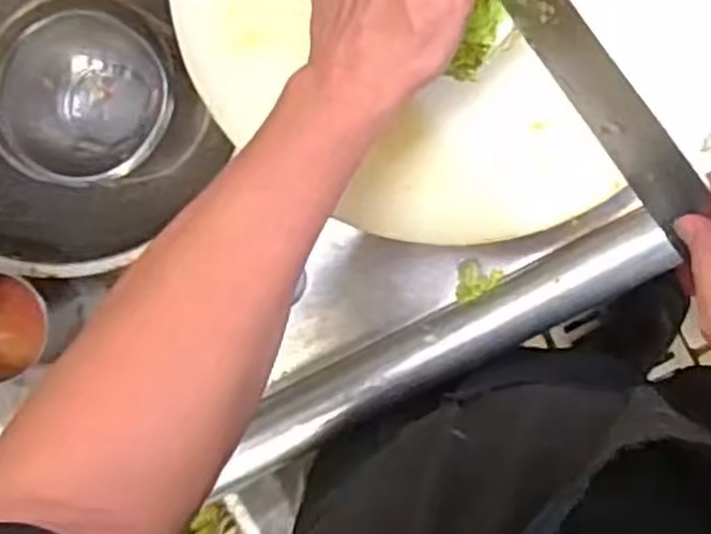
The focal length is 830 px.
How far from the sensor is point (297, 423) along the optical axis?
0.59 metres

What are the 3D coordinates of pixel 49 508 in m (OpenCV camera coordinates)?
(-0.106, 0.084, 0.337)

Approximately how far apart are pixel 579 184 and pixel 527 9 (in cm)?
13.1

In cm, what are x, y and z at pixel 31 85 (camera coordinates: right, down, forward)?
(-30.8, -18.1, 86.8)

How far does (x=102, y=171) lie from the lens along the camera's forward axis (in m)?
0.85

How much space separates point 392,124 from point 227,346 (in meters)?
0.20

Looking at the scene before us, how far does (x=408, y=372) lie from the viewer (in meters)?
0.58

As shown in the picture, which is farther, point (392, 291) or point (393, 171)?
point (392, 291)

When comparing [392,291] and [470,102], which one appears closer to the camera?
[470,102]

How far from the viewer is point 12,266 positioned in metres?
0.91

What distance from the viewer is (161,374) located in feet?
1.21

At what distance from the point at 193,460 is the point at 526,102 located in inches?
10.87

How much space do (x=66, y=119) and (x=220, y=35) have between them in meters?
0.40

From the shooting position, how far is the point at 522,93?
0.50 m

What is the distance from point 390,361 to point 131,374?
25.3 cm

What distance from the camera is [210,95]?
0.55m

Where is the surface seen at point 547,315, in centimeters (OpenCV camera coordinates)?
(13.2, 3.3, 56.1)

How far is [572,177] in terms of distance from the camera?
50.7 centimetres

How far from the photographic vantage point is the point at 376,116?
425mm

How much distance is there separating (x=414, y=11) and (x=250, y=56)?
15.8 cm
